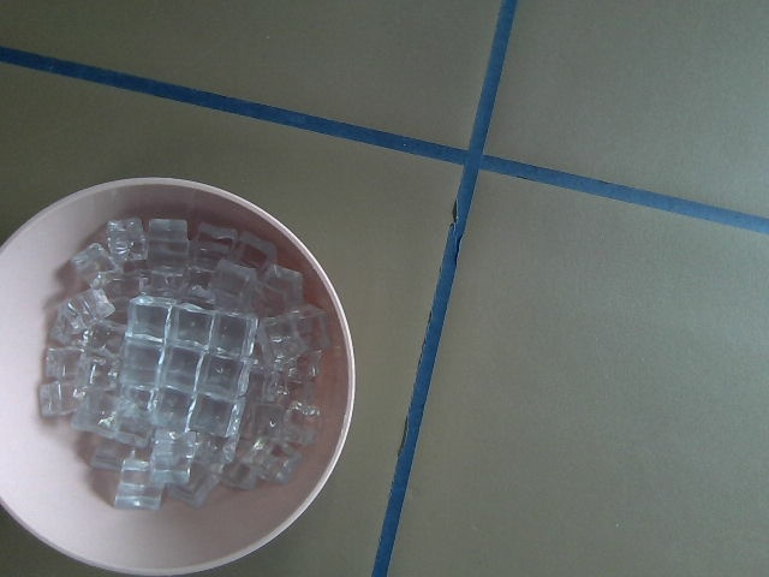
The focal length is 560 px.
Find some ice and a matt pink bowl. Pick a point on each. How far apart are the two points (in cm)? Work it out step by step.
Ice: pixel (91, 261), depth ≈ 32.4 cm
Matt pink bowl: pixel (52, 492), depth ≈ 30.9 cm
Gap across the image ≈ 13.0 cm
Depth gap = 32.4 - 30.9 = 1.5 cm
Total distance = √(gap across the image² + depth gap²) = √(13.0² + 1.5²) = 13.1 cm
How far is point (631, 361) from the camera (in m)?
0.381
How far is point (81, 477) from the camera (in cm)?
32.5
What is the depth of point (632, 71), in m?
0.376
